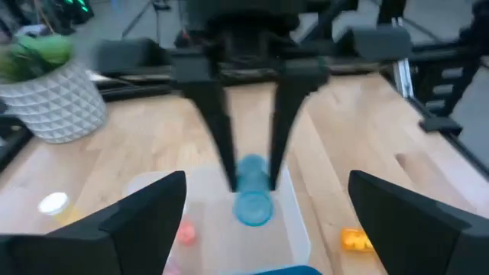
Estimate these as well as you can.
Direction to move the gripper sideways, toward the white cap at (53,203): left.
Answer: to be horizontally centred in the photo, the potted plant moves right.
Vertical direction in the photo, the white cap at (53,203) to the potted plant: up.
